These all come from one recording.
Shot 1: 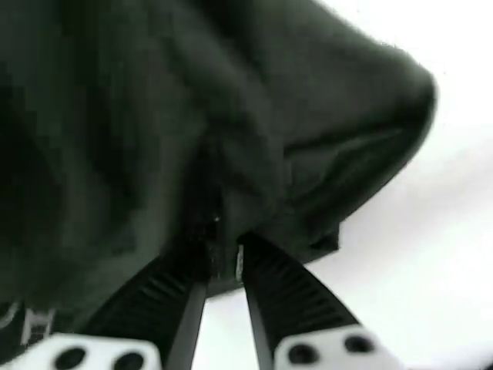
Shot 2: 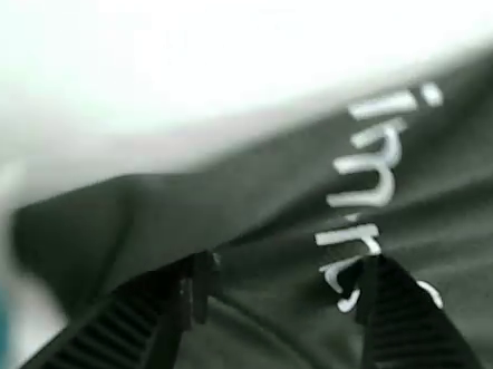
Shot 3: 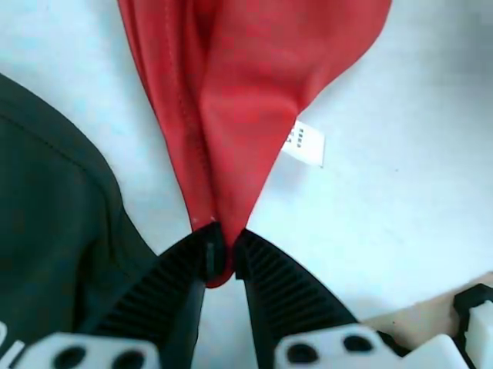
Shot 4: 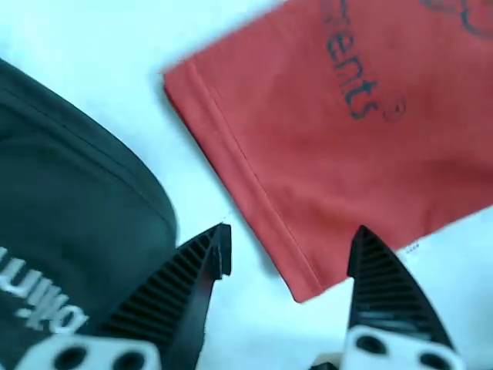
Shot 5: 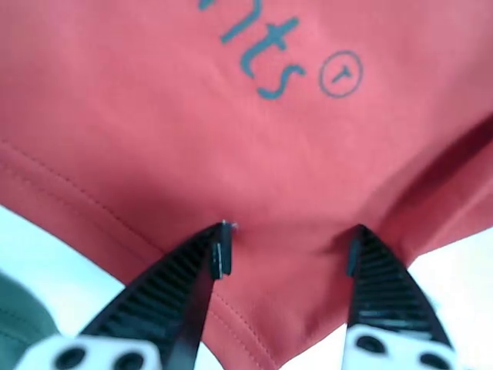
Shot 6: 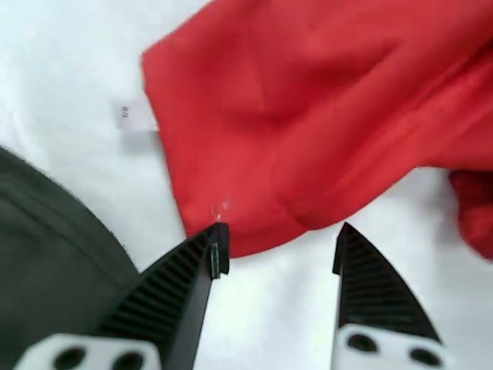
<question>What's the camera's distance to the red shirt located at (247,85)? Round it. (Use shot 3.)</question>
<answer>0.12 meters</answer>
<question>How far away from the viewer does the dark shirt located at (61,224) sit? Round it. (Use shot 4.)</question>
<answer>0.15 meters</answer>
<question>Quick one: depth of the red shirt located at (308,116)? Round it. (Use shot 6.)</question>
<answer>0.14 meters</answer>
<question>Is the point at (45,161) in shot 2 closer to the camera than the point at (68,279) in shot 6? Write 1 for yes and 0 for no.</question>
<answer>1</answer>
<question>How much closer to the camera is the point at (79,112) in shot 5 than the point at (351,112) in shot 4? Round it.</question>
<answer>0.08 meters</answer>
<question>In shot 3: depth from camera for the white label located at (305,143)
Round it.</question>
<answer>0.14 meters</answer>
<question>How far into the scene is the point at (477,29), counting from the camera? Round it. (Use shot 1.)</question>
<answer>0.11 meters</answer>
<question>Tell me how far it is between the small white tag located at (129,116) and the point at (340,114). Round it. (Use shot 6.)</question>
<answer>0.09 meters</answer>
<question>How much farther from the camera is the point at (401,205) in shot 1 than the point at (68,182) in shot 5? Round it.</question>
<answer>0.04 meters</answer>
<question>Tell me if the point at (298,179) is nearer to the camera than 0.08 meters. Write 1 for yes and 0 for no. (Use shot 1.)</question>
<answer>0</answer>
